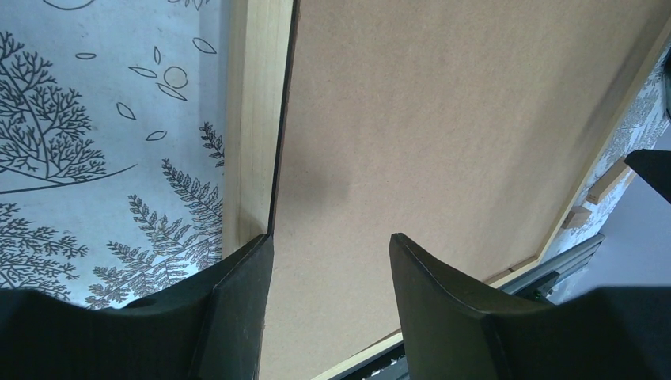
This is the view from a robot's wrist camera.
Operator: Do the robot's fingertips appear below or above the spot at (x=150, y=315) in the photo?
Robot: above
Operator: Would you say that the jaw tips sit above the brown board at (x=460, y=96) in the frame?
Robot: no
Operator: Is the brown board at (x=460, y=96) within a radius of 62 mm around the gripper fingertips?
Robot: no
